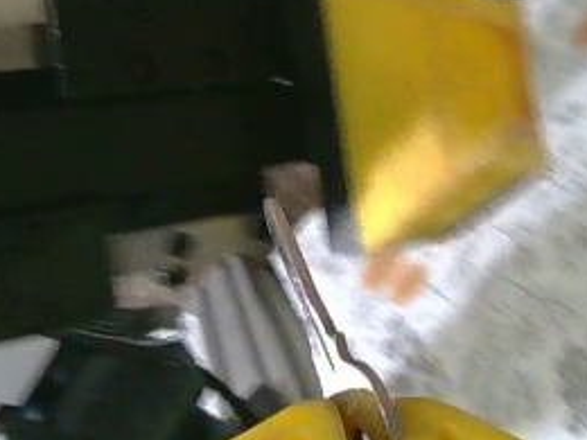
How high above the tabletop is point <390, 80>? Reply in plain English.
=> Its height is 21.3 cm.
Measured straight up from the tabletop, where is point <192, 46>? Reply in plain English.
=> It's 23.9 cm up.
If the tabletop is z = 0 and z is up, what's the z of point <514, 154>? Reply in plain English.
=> It's 20.0 cm up.
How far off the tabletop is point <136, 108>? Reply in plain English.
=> It's 23.9 cm up.
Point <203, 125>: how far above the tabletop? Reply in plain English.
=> It's 22.6 cm up.
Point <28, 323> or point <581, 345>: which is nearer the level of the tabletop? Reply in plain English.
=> It's point <581, 345>.
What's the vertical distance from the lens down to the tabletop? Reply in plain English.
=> The camera is at 27.4 cm.
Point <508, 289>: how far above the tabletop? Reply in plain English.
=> It's 0.0 cm up.
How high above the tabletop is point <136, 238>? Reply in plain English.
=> Its height is 22.2 cm.
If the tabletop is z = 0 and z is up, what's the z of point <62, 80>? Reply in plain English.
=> It's 25.5 cm up.
